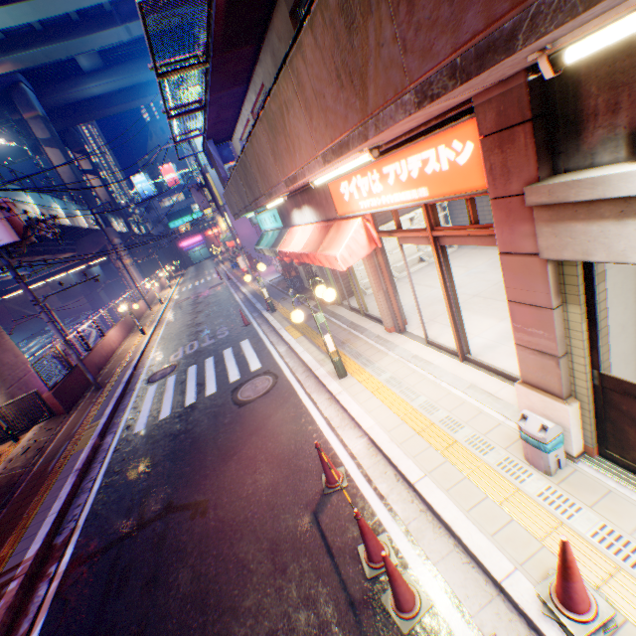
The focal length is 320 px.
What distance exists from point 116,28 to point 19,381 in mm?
32879

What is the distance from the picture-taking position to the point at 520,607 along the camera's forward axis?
2898 millimetres

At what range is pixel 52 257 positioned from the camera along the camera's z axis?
1276 inches

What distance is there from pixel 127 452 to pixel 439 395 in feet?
26.0

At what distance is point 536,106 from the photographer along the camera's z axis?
259 cm

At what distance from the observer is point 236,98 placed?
964cm

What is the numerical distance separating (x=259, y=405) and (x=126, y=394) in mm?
7338

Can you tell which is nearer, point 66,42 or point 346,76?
point 346,76

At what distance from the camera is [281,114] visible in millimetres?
4652

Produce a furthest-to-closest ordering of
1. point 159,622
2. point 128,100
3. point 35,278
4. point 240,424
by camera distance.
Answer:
point 128,100
point 35,278
point 240,424
point 159,622

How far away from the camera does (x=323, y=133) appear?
382cm

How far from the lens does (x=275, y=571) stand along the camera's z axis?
418cm

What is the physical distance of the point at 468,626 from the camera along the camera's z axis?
3.05 metres

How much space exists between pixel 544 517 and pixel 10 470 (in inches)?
499

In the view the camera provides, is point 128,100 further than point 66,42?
Yes

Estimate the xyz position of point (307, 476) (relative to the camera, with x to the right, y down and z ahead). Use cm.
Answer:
(-18, 269, 541)

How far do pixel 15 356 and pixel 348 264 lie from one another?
1511 cm

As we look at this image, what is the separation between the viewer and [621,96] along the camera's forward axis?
7.16ft

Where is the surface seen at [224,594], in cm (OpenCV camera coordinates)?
(-123, 362, 416)

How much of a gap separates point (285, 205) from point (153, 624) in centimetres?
992

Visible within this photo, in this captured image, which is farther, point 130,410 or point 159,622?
point 130,410

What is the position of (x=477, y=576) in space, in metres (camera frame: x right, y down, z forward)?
(1.68, 2.72, 3.35)

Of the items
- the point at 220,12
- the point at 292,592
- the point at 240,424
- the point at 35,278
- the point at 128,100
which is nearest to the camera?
the point at 292,592
